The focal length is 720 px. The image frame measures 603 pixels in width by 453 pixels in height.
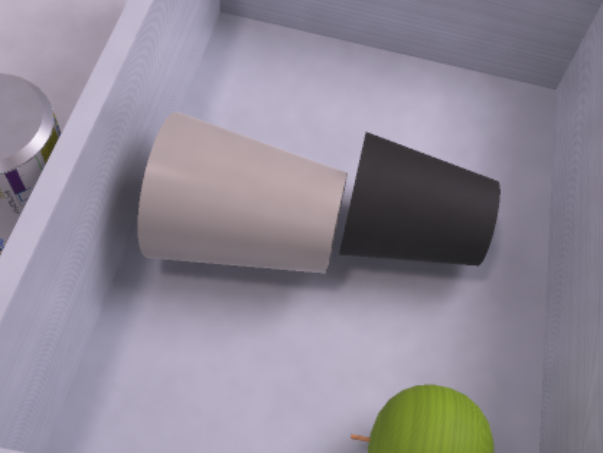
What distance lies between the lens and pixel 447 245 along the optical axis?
428 mm

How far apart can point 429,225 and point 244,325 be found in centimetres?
12.9

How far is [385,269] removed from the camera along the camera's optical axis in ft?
1.555

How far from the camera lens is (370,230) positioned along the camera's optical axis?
0.423m

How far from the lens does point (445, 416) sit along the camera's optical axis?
353 mm

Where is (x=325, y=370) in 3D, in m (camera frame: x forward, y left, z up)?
(0.436, -0.015, -0.087)

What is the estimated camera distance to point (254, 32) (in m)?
0.577

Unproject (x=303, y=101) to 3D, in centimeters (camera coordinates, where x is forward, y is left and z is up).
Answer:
(54.4, -0.2, 9.3)

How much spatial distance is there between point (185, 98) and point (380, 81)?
0.147 m

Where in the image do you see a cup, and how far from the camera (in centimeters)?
[419,208], 41.9 centimeters

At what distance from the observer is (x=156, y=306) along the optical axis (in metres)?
0.452

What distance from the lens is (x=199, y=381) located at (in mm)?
428

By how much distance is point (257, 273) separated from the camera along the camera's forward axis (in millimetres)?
467
